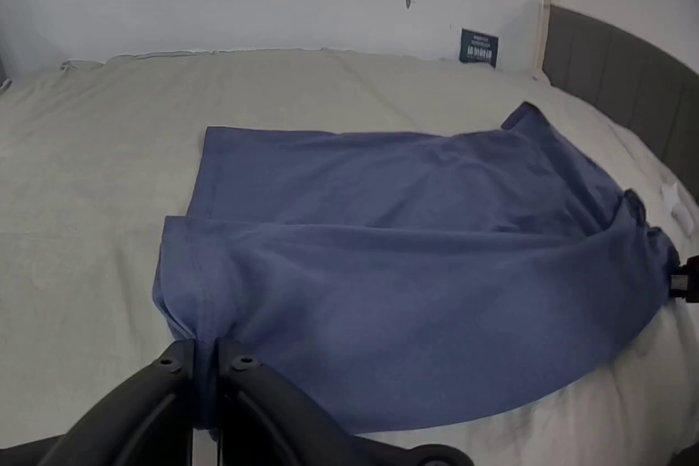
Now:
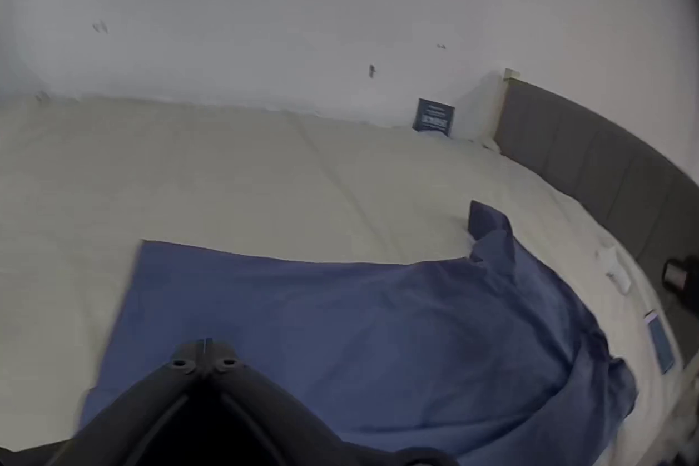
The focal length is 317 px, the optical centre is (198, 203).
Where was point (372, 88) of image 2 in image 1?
[408, 21]
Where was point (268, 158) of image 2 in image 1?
[313, 91]
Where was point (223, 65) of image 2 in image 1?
[250, 9]
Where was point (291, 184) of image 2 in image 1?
[342, 113]
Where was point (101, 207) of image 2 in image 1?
[134, 153]
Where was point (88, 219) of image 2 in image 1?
[120, 166]
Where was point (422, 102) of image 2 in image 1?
[465, 33]
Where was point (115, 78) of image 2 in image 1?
[139, 38]
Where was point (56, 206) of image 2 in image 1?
[85, 158]
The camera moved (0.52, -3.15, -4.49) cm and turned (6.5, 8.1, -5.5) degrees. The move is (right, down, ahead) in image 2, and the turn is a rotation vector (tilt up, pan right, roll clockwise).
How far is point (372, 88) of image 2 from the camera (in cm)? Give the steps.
Match in image 1: (408, 21)
Lens distortion: too large to triangulate
Depth by eye ≈ 97.8 cm
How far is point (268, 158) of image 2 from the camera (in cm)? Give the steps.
Match in image 1: (313, 91)
Lens distortion: too large to triangulate
Depth by eye ≈ 56.7 cm
